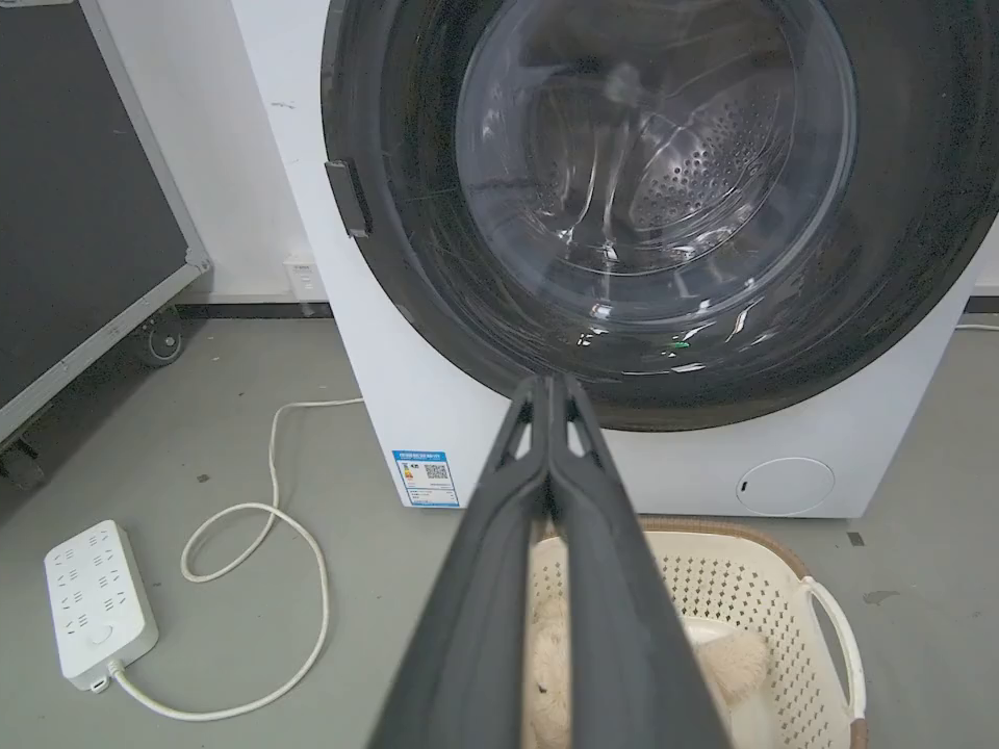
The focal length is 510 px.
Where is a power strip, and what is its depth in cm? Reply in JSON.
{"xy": [106, 630], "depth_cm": 57.8}
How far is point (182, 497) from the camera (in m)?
0.780
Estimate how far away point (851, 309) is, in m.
0.401
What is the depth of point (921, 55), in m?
0.309
